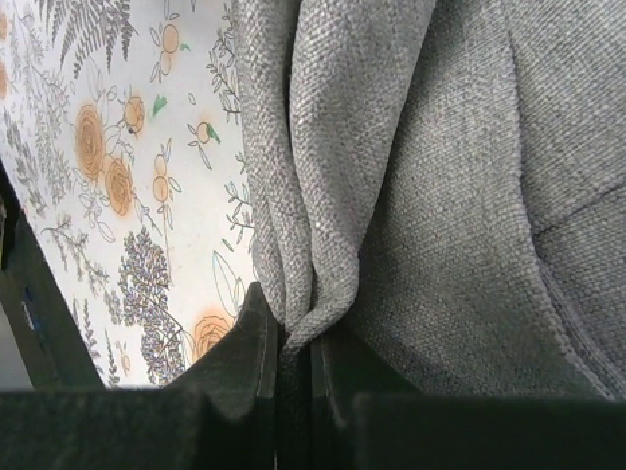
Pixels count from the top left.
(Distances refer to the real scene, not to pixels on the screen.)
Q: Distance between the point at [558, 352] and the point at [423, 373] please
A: Straight line: 35 mm.
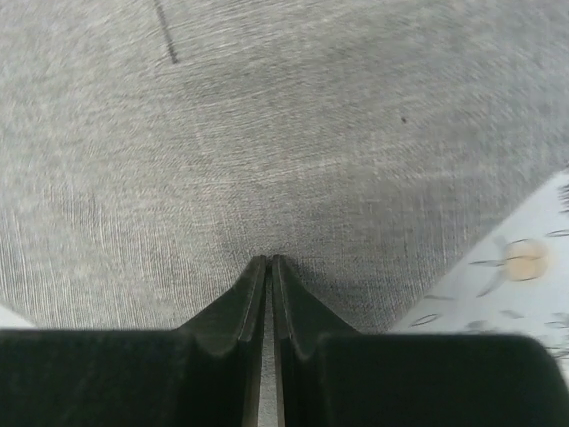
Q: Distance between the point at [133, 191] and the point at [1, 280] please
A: Straight line: 108 mm.
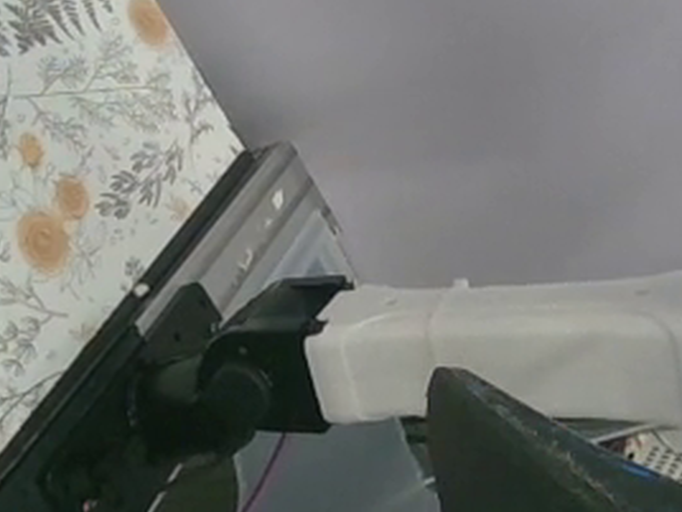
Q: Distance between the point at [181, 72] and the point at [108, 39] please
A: Straight line: 77 mm.
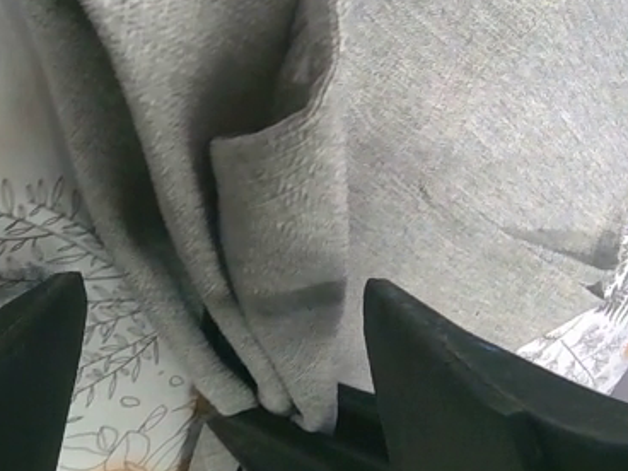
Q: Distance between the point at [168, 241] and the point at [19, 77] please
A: Straight line: 50 mm.
